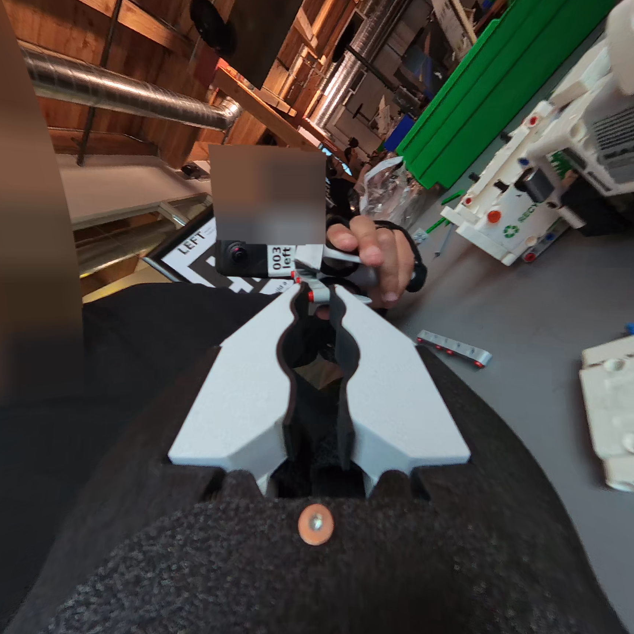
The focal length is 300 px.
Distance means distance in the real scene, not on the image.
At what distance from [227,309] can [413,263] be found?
0.911ft

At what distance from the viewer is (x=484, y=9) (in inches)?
129.66

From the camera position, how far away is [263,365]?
8.8 centimetres

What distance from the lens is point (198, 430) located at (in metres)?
0.069

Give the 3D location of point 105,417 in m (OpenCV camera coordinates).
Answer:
(-0.190, 0.091, 0.270)

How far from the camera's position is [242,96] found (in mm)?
3590

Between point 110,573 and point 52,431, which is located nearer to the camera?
point 110,573

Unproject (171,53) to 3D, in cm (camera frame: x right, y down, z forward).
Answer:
(-161.5, -292.0, 336.3)

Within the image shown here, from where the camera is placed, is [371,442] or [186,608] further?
[371,442]

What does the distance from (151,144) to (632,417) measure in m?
4.990

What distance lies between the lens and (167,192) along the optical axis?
3470 millimetres

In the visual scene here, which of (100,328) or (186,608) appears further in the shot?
(100,328)

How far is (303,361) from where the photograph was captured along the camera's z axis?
46.6cm

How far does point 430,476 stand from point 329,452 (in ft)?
0.566

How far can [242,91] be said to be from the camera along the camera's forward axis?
356.3cm

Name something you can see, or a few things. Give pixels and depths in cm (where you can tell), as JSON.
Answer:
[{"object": "white truck model", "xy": [523, 202]}, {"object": "green bin", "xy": [504, 79], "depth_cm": 40.7}]

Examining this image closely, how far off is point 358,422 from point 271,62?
459.9cm

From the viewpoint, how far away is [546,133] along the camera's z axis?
0.436 ft
